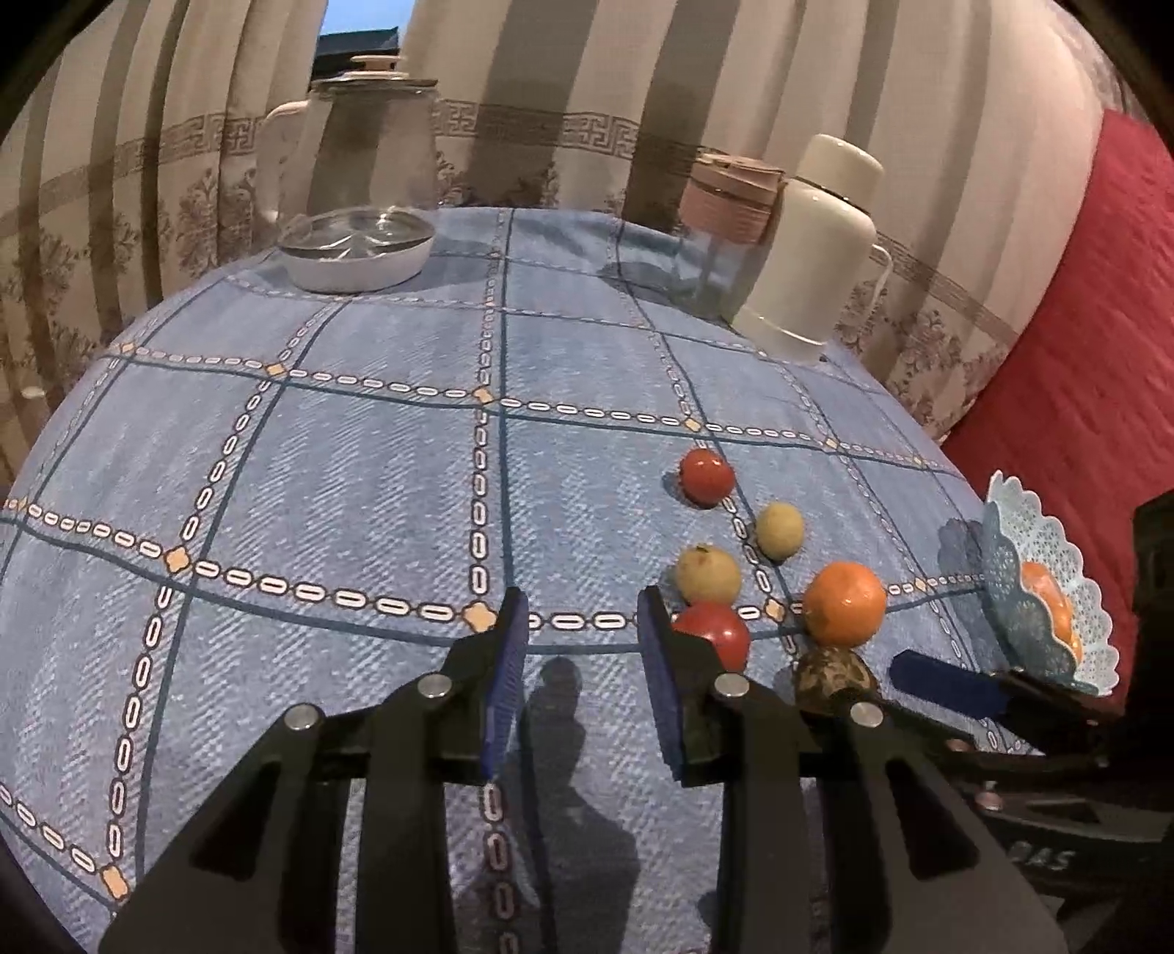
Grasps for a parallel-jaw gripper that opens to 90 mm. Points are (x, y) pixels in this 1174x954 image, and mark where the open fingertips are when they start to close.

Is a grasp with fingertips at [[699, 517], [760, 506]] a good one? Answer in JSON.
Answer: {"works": false, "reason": "slips"}

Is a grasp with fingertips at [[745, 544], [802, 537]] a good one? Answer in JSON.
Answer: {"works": true}

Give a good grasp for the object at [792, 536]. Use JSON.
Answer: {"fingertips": [[726, 553], [812, 523]]}

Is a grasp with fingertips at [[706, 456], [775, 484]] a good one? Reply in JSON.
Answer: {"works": false, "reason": "misses"}

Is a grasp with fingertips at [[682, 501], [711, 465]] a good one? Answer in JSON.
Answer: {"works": true}

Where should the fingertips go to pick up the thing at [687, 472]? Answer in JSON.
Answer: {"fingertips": [[663, 470], [741, 503]]}

